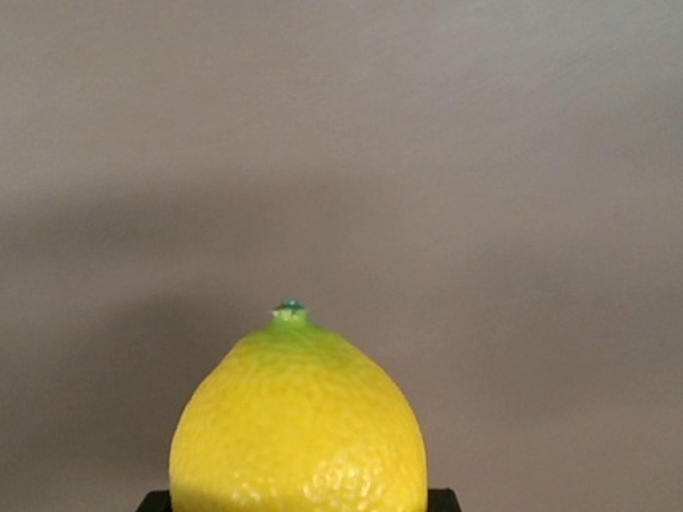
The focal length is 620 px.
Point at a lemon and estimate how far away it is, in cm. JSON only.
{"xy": [297, 461], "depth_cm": 12.6}
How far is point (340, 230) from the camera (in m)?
0.28
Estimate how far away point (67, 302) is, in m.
0.28
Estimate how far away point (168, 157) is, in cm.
26.9
